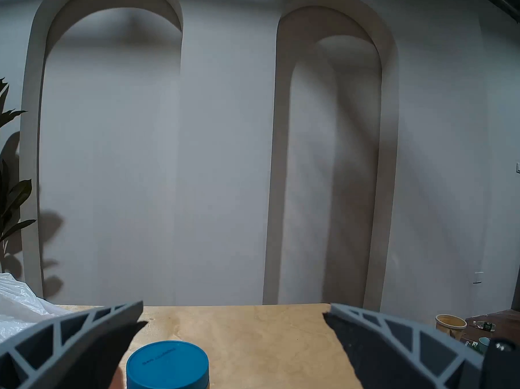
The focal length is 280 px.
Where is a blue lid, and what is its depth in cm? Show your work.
Location: (167, 372)
Edge pixels: (126, 374), (208, 374)
Size in the image = 208 - 126 = 82 px
True size ~ 7.0 cm
Depth = focal length * true size / size in the image = 280 * 7.0 / 82 = 23.9 cm
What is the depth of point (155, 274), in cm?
166.0
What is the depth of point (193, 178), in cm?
143.7
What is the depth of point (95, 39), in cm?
142.6
